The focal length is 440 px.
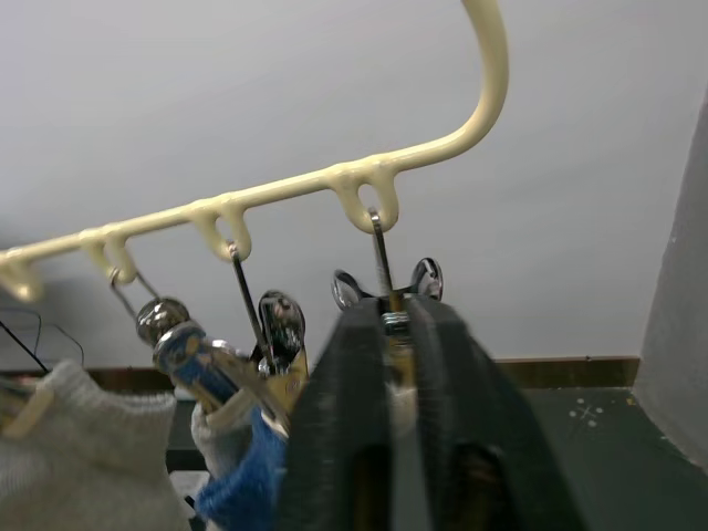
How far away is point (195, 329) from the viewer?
0.154m

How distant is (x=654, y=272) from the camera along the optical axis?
0.834 metres

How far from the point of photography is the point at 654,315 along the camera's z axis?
88.0 cm

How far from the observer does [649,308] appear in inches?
34.61

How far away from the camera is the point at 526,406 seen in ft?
0.222

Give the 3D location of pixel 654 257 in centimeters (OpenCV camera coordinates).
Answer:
(56.7, -1.3, 81.6)

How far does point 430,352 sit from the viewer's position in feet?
0.253

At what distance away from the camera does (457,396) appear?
6.6 centimetres

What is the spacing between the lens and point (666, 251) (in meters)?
0.809

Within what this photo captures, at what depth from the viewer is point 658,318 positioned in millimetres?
865
